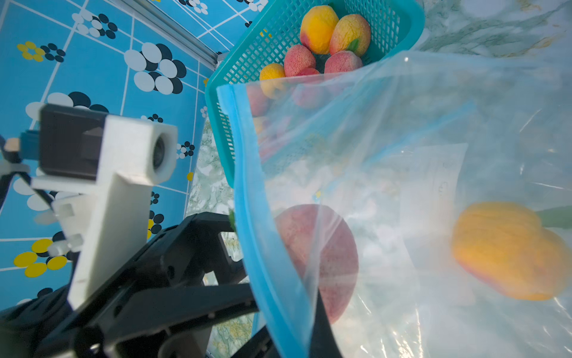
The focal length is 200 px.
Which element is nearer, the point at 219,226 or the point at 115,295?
the point at 115,295

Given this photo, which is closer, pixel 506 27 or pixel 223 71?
pixel 506 27

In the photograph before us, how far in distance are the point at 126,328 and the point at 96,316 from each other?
0.024m

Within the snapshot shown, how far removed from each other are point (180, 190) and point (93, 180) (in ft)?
2.010

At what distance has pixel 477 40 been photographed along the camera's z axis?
28.3 centimetres

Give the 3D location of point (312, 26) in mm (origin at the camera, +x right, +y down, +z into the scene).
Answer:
(27, -248, 358)

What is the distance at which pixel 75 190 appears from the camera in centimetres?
9.2

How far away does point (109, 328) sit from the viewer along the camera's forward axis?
8.1cm

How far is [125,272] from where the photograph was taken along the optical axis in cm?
10.5

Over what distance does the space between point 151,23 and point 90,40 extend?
144 mm

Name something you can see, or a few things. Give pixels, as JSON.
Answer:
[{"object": "zip-top bag", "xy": [402, 139]}]

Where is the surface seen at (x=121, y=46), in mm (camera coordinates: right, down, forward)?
(-432, -293, 490)

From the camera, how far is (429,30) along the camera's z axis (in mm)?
319

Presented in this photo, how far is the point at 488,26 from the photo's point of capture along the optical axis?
27.9 cm

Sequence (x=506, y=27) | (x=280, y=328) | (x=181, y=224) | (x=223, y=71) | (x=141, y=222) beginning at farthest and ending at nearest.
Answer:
(x=223, y=71) → (x=506, y=27) → (x=181, y=224) → (x=141, y=222) → (x=280, y=328)

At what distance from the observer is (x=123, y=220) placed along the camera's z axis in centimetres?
10.4

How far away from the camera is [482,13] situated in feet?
0.936

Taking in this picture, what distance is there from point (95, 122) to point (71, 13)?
0.585 metres
